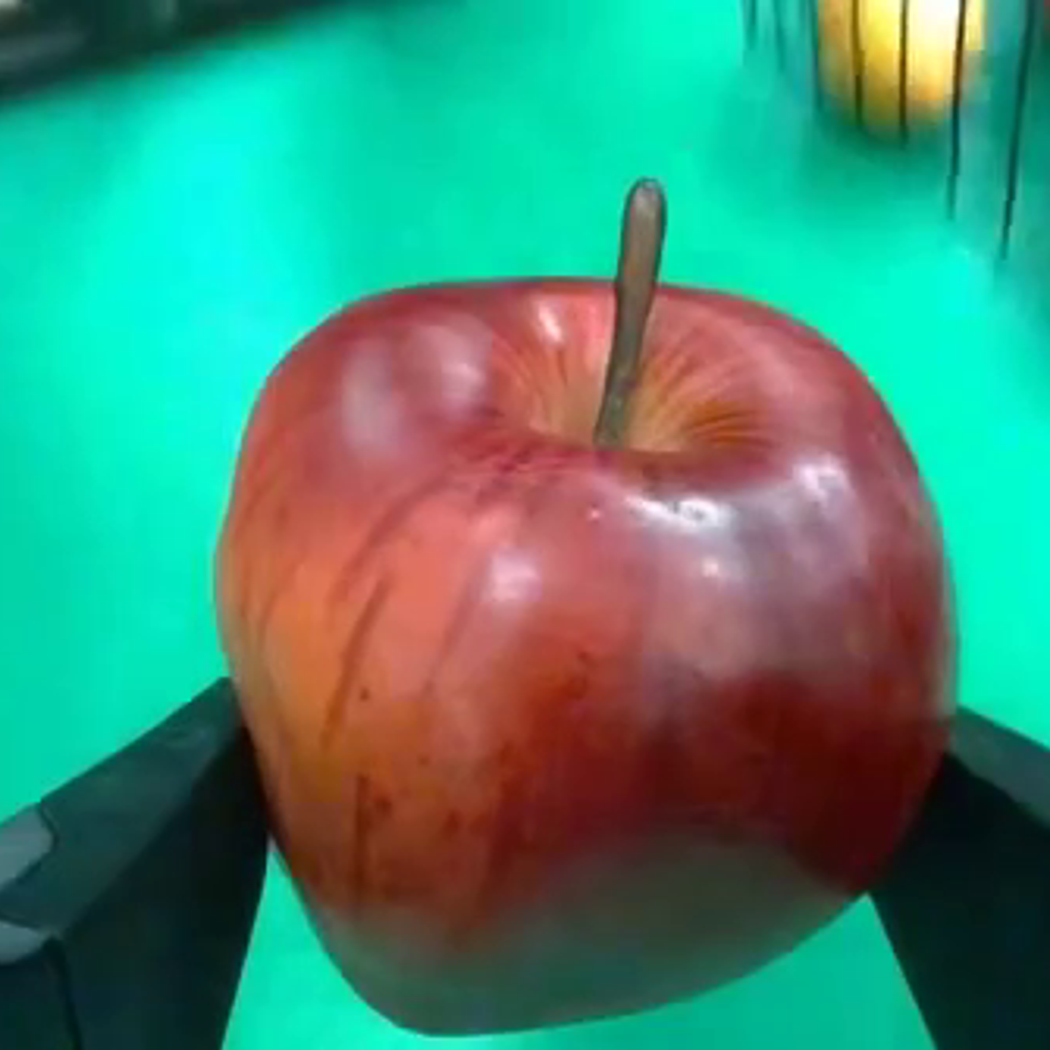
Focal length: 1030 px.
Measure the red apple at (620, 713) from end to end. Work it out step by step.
Physical span ≈ 6.9 cm
Edges: (462, 282), (720, 985)
Apparent span = √((720 − 462)² + (985 − 282)²) = 749 px
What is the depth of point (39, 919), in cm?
6.0
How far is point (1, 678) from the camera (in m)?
0.306
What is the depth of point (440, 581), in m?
0.072
